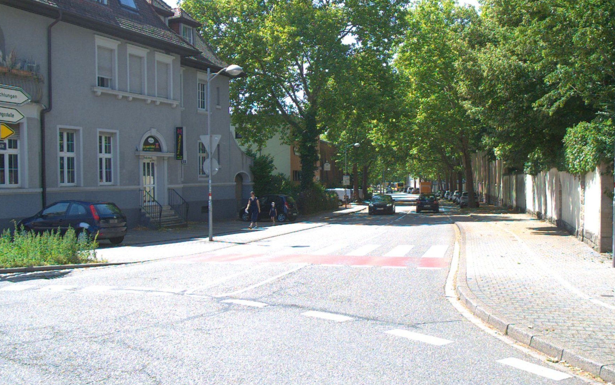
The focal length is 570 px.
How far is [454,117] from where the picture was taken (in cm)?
4241

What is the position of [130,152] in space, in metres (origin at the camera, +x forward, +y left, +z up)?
(25.88, 8.03, 1.72)

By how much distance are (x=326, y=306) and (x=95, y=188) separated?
18.7 metres

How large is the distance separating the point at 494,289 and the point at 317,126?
38499mm

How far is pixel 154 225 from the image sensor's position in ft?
85.7

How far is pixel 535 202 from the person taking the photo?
31735mm

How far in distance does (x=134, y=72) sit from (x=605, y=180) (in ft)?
67.2

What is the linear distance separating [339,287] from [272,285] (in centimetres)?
123

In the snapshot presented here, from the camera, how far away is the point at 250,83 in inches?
1645

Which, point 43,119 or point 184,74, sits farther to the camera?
point 184,74

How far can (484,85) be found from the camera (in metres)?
20.9

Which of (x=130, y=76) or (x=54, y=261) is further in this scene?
(x=130, y=76)

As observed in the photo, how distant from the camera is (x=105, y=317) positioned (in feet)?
24.3

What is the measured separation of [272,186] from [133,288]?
27.8 metres

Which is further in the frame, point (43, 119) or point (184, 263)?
point (43, 119)

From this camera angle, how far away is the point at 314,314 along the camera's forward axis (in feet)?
24.3

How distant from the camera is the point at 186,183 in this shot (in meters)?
31.7

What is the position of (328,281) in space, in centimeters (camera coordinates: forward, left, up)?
(1012, -37, -151)

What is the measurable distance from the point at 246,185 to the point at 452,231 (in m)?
18.0

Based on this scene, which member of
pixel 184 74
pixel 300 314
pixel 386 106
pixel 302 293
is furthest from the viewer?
pixel 386 106

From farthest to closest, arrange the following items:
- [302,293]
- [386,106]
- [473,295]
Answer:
[386,106]
[302,293]
[473,295]

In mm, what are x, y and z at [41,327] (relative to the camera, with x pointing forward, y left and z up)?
(7017, 3256, -1575)

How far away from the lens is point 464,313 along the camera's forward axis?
728 centimetres
